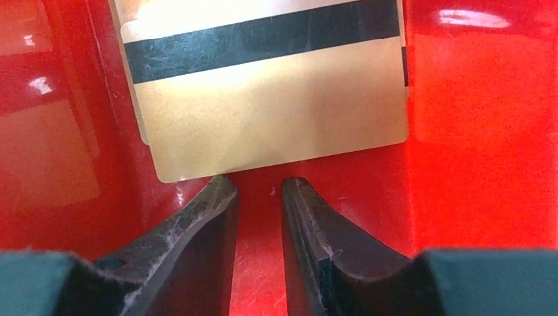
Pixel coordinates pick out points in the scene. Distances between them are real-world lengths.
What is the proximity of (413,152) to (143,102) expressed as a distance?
0.09 meters

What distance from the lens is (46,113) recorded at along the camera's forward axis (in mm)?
113

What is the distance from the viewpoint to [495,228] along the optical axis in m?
0.12

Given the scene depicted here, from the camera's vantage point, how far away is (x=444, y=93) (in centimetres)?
12.8

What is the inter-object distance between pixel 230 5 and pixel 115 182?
70 mm

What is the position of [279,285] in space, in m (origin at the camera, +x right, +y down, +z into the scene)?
(0.000, 0.049, 0.166)

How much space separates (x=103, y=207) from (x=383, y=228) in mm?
101

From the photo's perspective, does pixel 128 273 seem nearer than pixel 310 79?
Yes

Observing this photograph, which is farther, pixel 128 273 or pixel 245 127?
pixel 245 127

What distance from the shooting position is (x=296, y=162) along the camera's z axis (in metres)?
0.15

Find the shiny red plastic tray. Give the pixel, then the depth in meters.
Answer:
[493, 57], 0.106 meters

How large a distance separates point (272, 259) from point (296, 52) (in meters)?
0.08

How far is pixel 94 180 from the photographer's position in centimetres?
13.1

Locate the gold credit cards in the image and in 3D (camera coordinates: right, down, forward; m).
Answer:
(265, 106), at (-0.004, -0.017, 0.136)

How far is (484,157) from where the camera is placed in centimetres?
11.8

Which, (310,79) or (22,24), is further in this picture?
(310,79)

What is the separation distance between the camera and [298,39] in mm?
129

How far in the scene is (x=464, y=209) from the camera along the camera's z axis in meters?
0.13

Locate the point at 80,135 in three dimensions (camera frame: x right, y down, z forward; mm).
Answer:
(-60, -7, 126)
